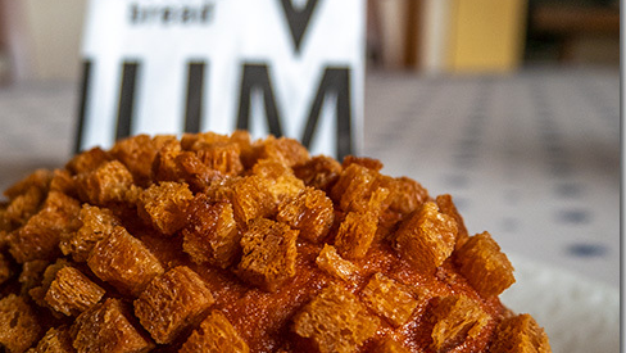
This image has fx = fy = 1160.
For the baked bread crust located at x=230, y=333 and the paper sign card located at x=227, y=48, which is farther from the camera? paper sign card
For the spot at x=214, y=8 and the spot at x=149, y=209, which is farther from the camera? spot at x=214, y=8
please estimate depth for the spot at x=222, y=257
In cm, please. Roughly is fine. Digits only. 22
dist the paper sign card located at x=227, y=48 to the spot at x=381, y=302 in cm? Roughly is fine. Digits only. 26
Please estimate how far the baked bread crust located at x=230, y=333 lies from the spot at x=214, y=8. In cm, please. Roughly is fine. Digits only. 27
